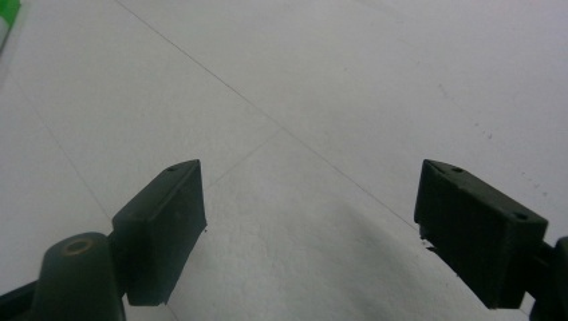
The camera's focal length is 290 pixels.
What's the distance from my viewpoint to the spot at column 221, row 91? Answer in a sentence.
The depth of the spot at column 221, row 91 is 6.9 in.

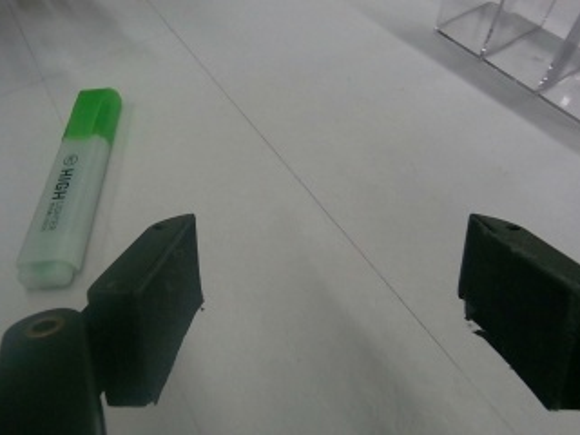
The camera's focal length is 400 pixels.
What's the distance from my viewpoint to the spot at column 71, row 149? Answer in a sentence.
The depth of the spot at column 71, row 149 is 7.9 in.

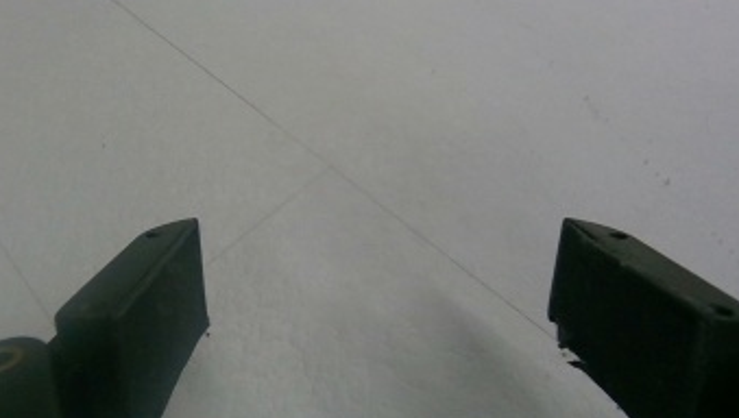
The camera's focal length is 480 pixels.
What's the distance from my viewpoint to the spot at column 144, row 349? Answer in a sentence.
The depth of the spot at column 144, row 349 is 2.6 in.

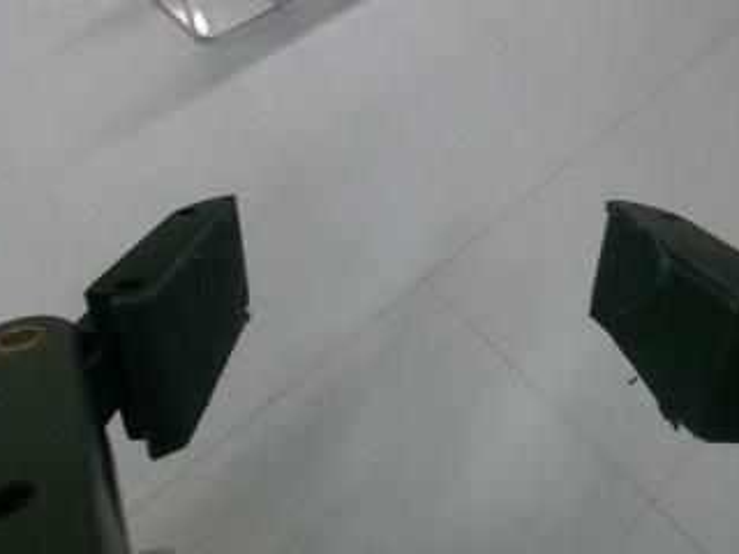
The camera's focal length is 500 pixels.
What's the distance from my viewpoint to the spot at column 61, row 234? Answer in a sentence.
The depth of the spot at column 61, row 234 is 7.0 in.

